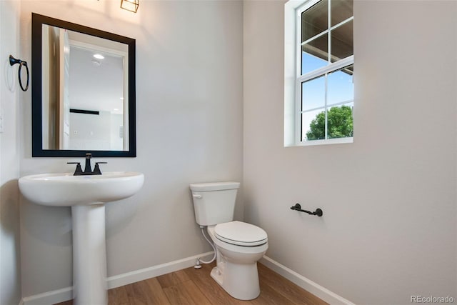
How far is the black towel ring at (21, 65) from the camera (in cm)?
125.6
